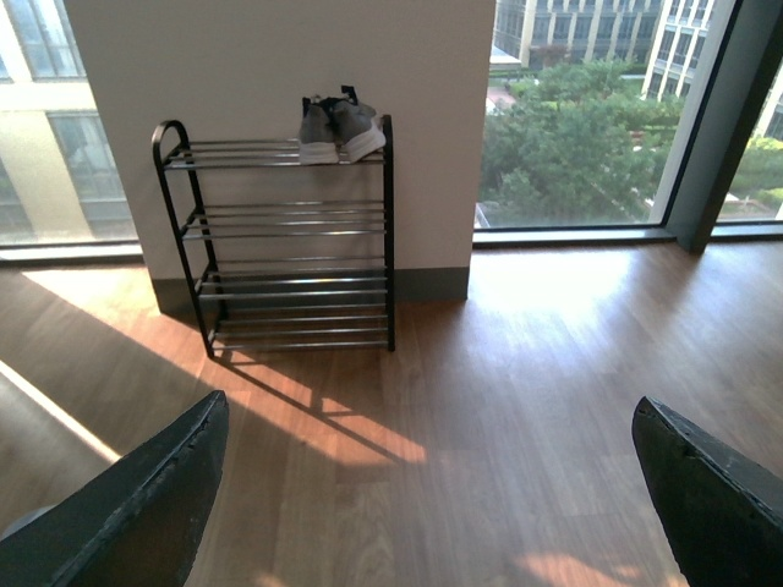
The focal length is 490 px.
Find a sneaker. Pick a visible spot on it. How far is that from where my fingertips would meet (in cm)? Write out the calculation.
Where the fingertips would meet: pixel (429, 408), depth ≈ 10.0 cm
Sneaker: pixel (316, 135), depth ≈ 90.8 cm
Forward = object depth − fingertip depth = 90.8 − 10.0 = 80.8 cm
Right of the fingertips ≈ -14.9 cm
Down from the fingertips ≈ -32.9 cm
Total distance = √(forward² + right² + down²) = √(80.8² + (-14.9)² + (-32.9)²) = 88.5 cm
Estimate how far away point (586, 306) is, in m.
1.36
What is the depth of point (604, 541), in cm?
81.3
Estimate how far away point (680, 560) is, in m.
0.09
